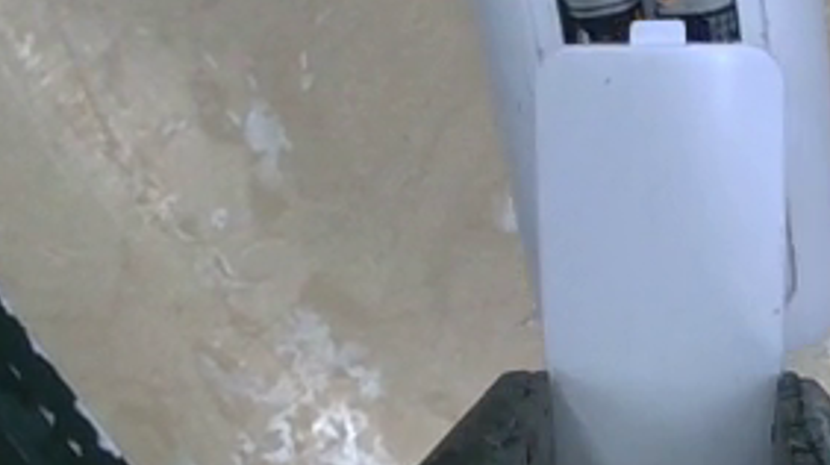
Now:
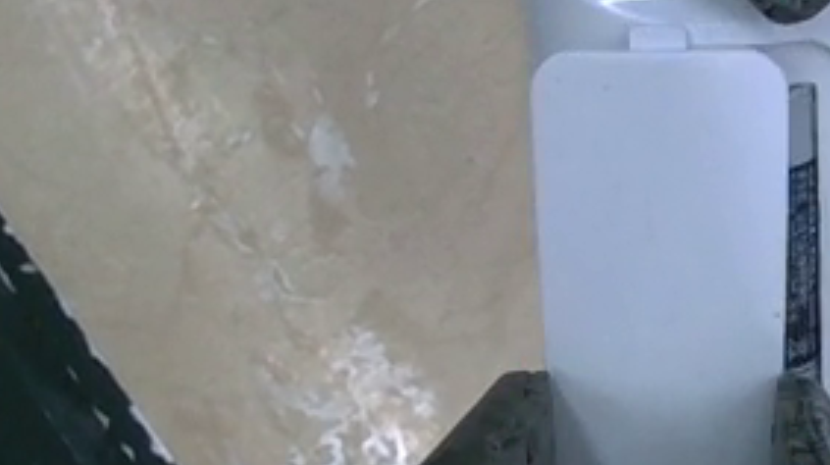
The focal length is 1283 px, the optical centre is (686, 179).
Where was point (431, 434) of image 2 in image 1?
[383, 417]
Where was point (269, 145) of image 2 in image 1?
[205, 132]
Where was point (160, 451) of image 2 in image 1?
[107, 446]
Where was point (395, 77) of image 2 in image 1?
[329, 60]
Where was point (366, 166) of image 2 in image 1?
[303, 149]
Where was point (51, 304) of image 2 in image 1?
out of view
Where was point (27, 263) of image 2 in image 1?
out of view
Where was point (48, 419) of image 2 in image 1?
out of view
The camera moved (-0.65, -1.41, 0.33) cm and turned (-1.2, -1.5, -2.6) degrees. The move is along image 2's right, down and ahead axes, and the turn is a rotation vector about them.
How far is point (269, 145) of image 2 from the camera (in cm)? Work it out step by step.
In image 1: (205, 132)
Lens distortion: small
With the camera's turn undone = (205, 132) rotated by (1.2, 1.5, 2.6) degrees = (246, 85)
Parallax in y = 85 - 145 = -60 px
Pixels from centre = 85 - 179 = -94 px
Depth = (focal length * move down - pixels from centre * move ahead) / parallax = (1283 * (-1.41) - (-94) * 0.33) / (-60) = (-1809.03 - (-31.02)) / (-60) = -1778.01 / (-60) = 29.6 cm
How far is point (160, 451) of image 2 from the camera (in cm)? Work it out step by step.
In image 1: (107, 446)
Lens distortion: small
With the camera's turn undone = (107, 446) rotated by (1.2, 1.5, 2.6) degrees = (138, 390)
Parallax in y = 390 - 451 = -61 px
Pixels from centre = 390 - 179 = 211 px
Depth = (focal length * move down - pixels from centre * move ahead) / parallax = (1283 * (-1.41) - 211 * 0.33) / (-61) = (-1809.03 - 69.63) / (-61) = -1878.66 / (-61) = 30.8 cm
